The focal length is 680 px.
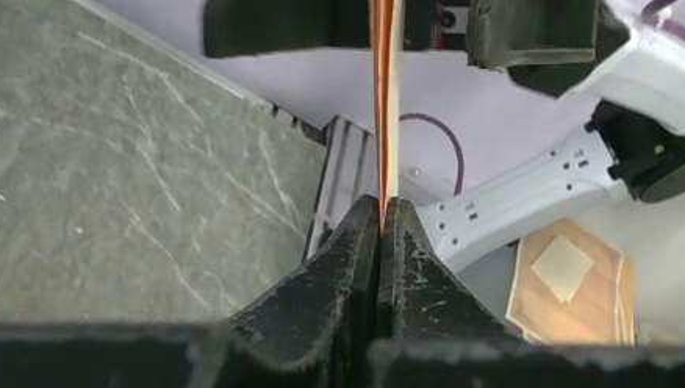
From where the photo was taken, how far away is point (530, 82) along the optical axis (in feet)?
1.193

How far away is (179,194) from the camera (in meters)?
0.700

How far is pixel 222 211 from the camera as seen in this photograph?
0.720 metres

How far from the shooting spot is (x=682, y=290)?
1420 mm

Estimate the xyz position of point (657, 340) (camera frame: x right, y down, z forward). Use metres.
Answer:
(0.749, 0.348, 1.568)

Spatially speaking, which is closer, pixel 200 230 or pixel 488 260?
pixel 200 230

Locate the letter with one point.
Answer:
(383, 16)

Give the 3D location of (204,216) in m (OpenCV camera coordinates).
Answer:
(-0.137, 0.021, 0.704)

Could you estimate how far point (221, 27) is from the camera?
0.518 feet

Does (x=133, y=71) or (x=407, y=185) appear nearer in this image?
(x=133, y=71)

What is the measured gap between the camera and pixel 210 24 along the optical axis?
157 millimetres

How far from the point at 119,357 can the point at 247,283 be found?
2.178ft

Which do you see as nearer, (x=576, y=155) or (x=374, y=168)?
(x=576, y=155)

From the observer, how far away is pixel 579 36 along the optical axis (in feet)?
0.640

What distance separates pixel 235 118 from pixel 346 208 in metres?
0.169

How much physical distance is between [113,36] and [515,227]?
487 millimetres

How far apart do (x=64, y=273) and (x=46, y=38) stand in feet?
0.863

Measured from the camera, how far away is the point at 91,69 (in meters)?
0.722
